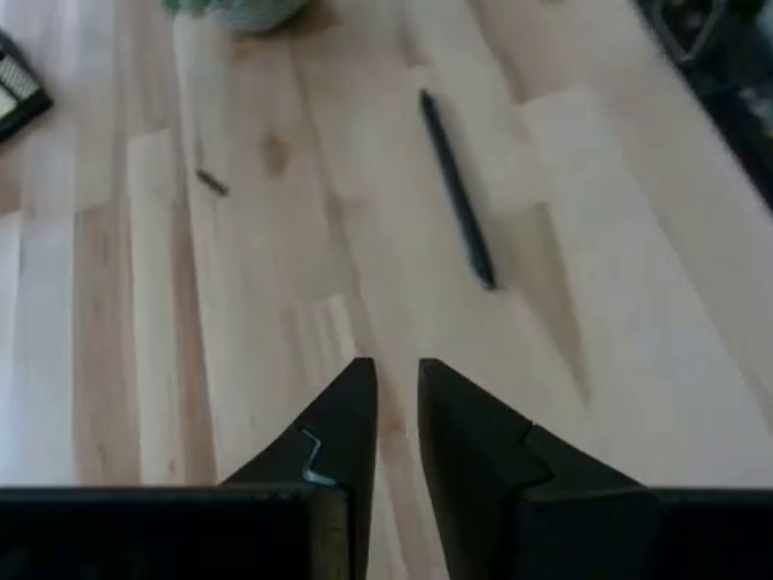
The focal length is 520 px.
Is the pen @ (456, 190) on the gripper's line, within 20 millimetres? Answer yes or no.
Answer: No
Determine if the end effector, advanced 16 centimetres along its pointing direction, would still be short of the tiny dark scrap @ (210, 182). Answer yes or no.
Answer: Yes
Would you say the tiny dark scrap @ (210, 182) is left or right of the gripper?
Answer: left
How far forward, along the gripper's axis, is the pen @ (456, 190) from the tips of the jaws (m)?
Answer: 0.211
